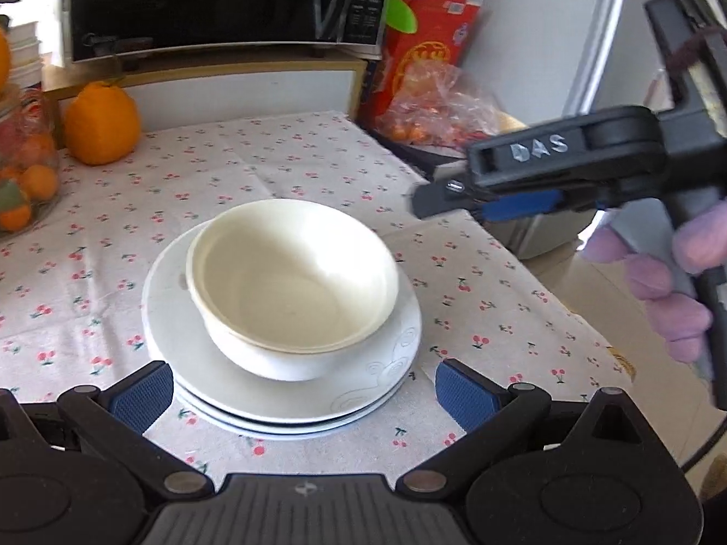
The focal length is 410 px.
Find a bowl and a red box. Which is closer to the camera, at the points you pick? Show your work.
Bowl: at (281, 275), depth ≈ 26.0 cm
Red box: at (445, 14), depth ≈ 66.1 cm
Depths: 26.0 < 66.1
Answer: bowl
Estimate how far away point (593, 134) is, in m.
0.111
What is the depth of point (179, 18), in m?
0.400
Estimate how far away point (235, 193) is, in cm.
40.9
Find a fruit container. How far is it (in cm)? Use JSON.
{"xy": [2, 157], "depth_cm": 28.8}
